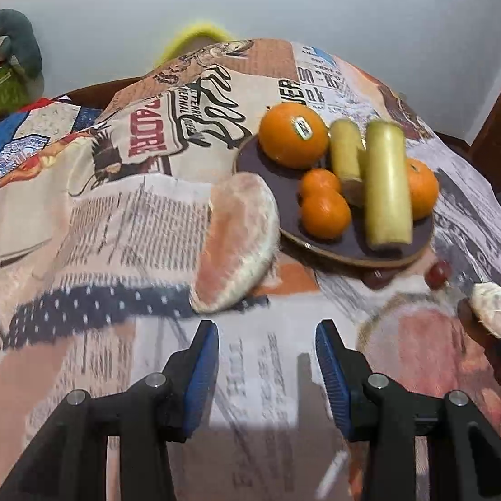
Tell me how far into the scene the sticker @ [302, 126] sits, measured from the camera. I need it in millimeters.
Approx. 215mm
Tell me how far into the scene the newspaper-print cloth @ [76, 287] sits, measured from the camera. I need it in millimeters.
Approx. 142mm
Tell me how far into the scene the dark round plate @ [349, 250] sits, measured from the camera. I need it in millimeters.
Approx. 200mm
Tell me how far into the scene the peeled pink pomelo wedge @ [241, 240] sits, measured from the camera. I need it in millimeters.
Approx. 162mm
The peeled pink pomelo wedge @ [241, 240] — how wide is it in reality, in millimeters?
Approx. 43mm
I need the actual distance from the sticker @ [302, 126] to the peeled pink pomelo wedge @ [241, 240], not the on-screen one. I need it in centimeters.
Approx. 12.2cm
